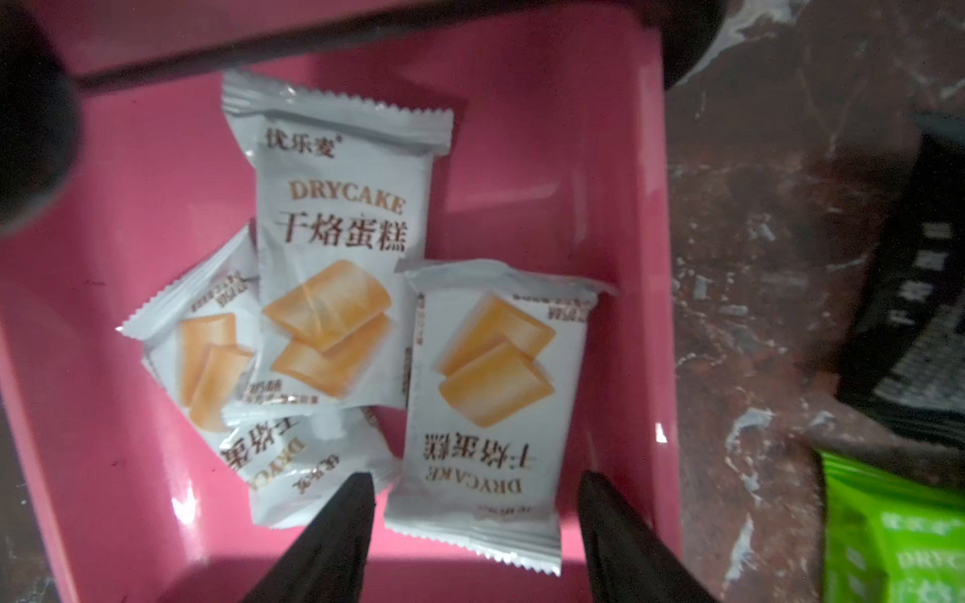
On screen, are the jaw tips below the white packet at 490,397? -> Yes.
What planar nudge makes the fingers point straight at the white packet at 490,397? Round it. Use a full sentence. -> Aligning the claw with the white packet at 490,397 in the end effector's frame takes 0 inches right and 1 inch up.
